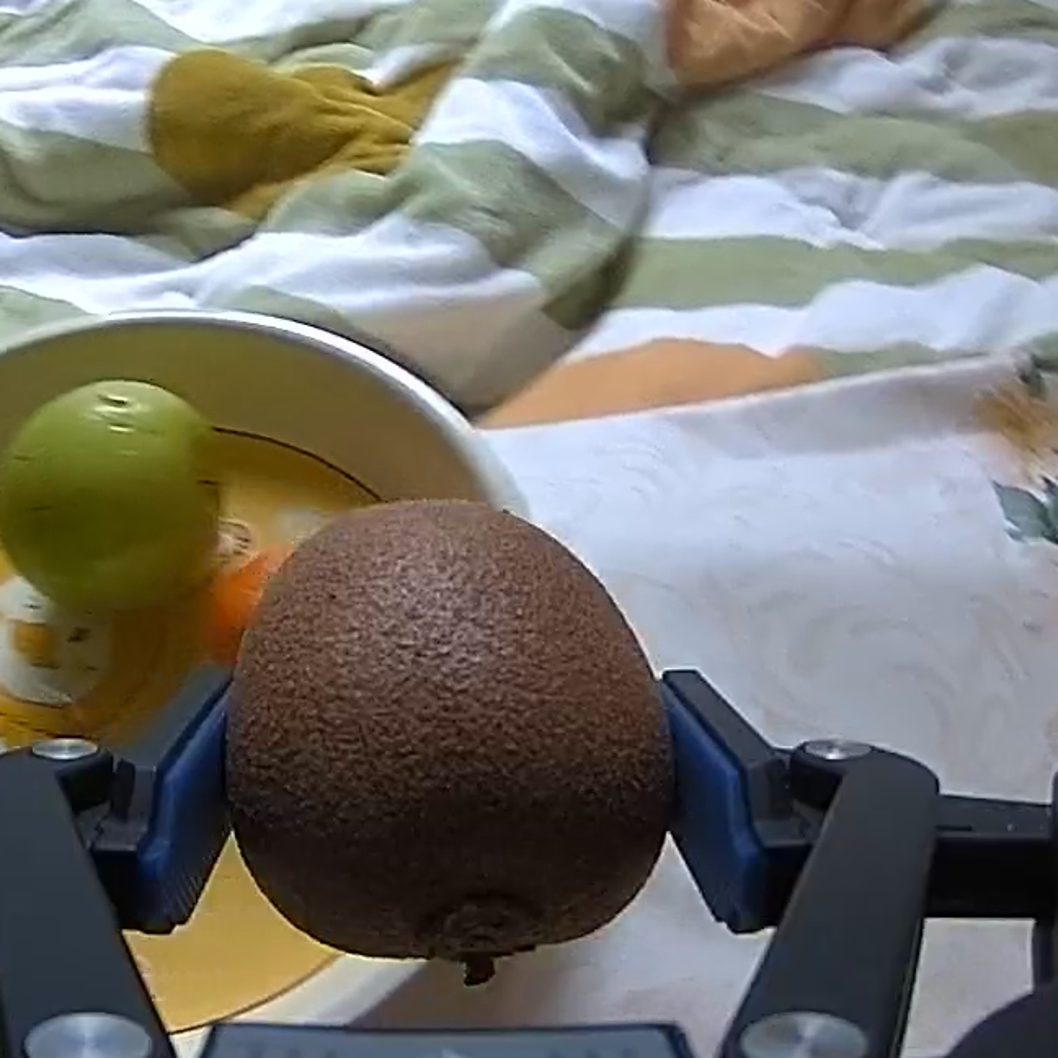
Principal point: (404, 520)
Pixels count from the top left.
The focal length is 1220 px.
[request] Measured from the camera, what are the coordinates of the brown kiwi along x right, y down, z forward? Please use centimetres.
[reply] (0.1, 3.0, 10.5)
